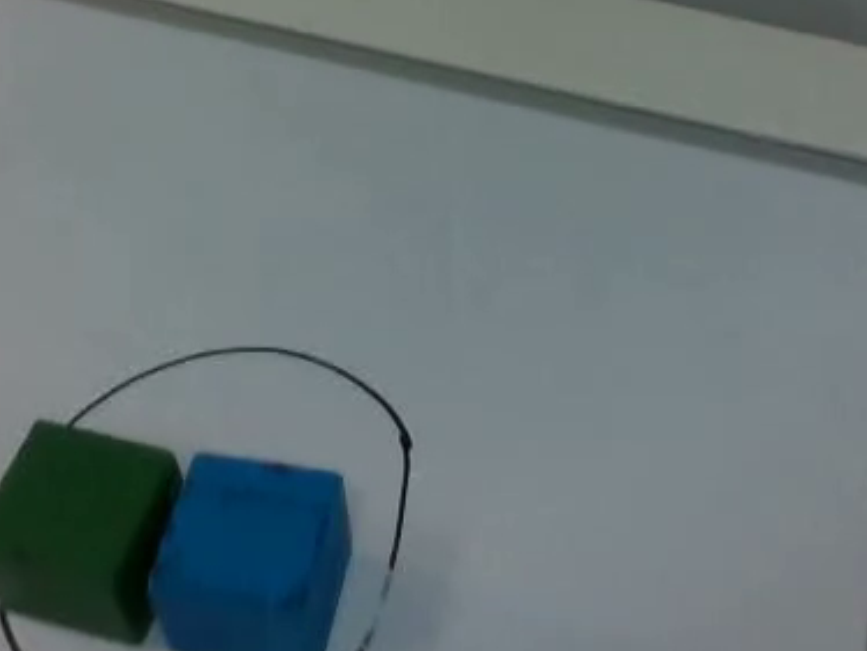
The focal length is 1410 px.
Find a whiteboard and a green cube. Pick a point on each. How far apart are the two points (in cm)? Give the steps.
Whiteboard: at (659, 341), depth ≈ 55.4 cm
Green cube: at (66, 536), depth ≈ 44.4 cm
Difference across the image ≈ 20.8 cm
Depth difference = 55.4 − 44.4 = 11.0 cm
Straight-line distance = √(difference across the image² + depth difference²) = √(20.8² + 11.0²) = 23.5 cm
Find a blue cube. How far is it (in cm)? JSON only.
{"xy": [256, 547], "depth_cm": 43.8}
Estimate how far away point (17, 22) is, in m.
0.705
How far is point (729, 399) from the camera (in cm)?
53.5
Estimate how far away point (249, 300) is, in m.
0.574
